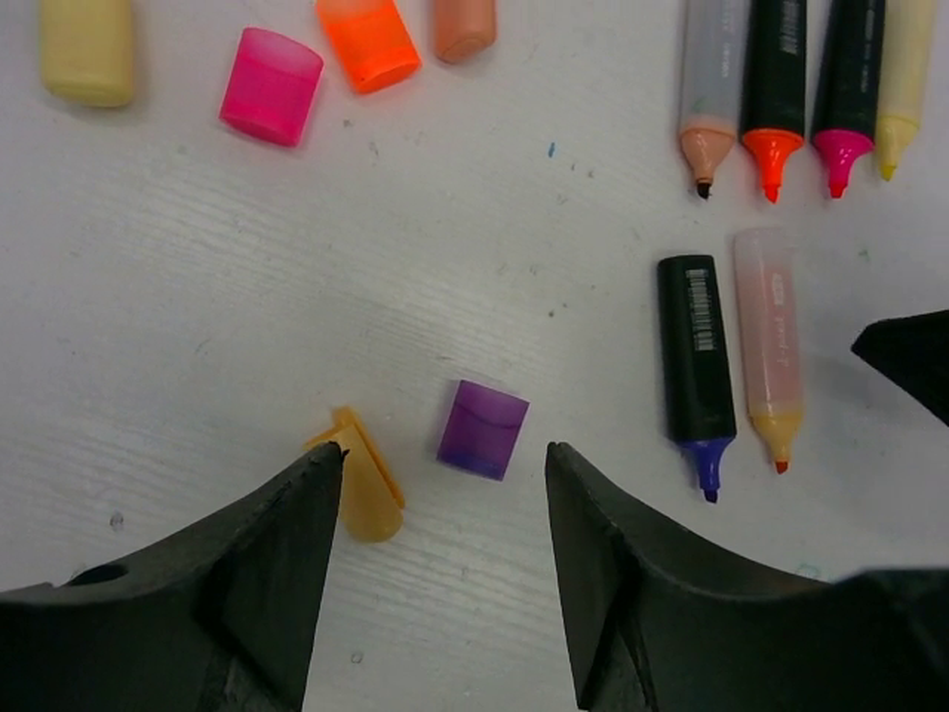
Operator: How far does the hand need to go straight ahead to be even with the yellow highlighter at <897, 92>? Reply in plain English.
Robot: 17.7 centimeters in the pointing direction.
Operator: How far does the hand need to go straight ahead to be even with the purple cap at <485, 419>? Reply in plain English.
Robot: 3.9 centimeters in the pointing direction.
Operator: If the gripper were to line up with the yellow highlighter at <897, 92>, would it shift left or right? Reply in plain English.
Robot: Right, no doubt.
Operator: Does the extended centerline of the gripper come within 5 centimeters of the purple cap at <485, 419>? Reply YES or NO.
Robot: YES
